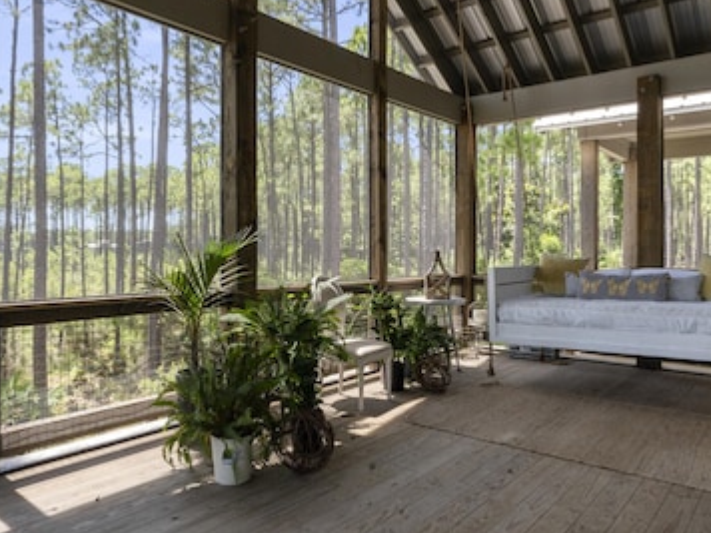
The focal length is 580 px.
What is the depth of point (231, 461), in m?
3.04
